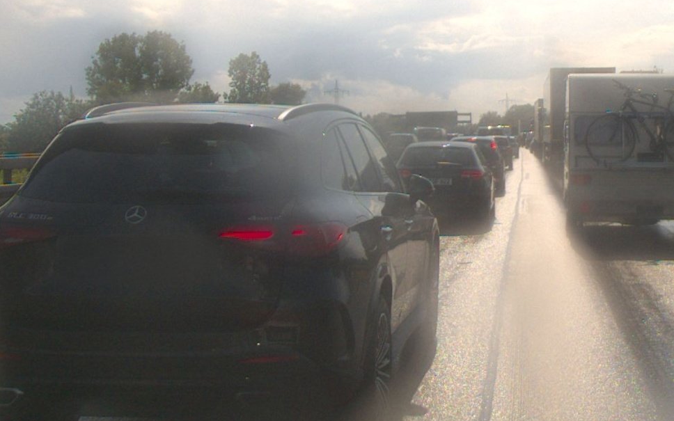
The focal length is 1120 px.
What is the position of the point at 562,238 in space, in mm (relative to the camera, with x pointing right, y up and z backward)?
(3322, -406, -16415)

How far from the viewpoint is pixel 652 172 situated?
15398 millimetres

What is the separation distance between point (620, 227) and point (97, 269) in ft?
38.4

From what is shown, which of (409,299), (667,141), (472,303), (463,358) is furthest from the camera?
(667,141)

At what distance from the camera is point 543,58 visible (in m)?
42.7

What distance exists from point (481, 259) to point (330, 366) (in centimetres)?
921

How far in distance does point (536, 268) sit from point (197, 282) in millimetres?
8973

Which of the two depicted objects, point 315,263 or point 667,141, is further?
point 667,141

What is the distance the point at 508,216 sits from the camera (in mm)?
20976

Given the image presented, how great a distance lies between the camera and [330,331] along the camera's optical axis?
4726 millimetres

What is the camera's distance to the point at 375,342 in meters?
5.03

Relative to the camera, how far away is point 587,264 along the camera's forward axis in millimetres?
13546

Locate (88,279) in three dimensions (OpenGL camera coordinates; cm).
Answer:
(-102, -27, -486)

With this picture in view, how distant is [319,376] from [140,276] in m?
0.82

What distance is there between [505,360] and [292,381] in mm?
3246

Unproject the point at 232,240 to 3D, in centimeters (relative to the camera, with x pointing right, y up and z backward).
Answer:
(-42, -11, -471)

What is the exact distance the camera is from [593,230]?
15811mm

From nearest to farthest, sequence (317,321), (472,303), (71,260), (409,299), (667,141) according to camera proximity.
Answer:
1. (317,321)
2. (71,260)
3. (409,299)
4. (472,303)
5. (667,141)

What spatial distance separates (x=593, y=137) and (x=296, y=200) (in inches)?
455

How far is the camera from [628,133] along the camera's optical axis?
15534 mm

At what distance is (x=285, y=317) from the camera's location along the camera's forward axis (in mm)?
4628

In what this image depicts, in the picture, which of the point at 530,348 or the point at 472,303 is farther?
the point at 472,303

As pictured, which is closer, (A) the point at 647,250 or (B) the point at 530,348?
(B) the point at 530,348
